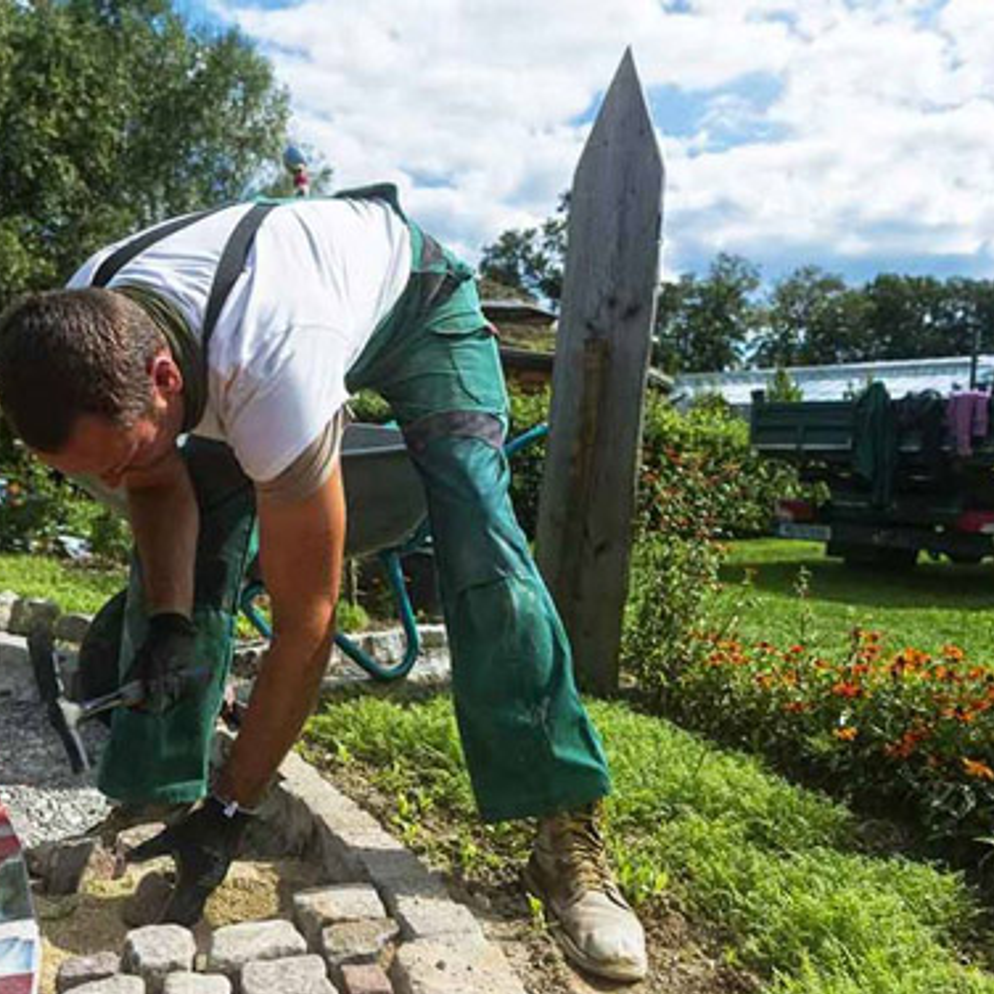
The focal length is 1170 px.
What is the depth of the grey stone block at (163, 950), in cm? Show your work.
Endpoints: (119, 952), (197, 948)
Physical size ≈ 11.8 cm
Apparent size = √((197 − 119)² + (952 − 948)²) = 78 px
Depth = focal length × physical size ÷ apparent size = 1170 × 11.8 ÷ 78 = 177.0 cm
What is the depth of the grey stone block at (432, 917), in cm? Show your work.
Endpoints: (397, 917), (475, 917)
Physical size ≈ 13.0 cm
Apparent size = 475 − 397 = 78 px
Depth = focal length × physical size ÷ apparent size = 1170 × 13.0 ÷ 78 = 195.0 cm
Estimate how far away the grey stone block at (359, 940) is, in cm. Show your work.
Endpoints: (320, 941), (399, 932)
Physical size ≈ 12.5 cm
Apparent size = √((399 − 320)² + (941 − 932)²) = 80 px
Depth = focal length × physical size ÷ apparent size = 1170 × 12.5 ÷ 80 = 182.8 cm
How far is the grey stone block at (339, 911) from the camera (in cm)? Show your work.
Endpoints: (290, 918), (382, 899)
Physical size ≈ 15.6 cm
Apparent size = √((382 − 290)² + (918 − 899)²) = 94 px
Depth = focal length × physical size ÷ apparent size = 1170 × 15.6 ÷ 94 = 194.2 cm
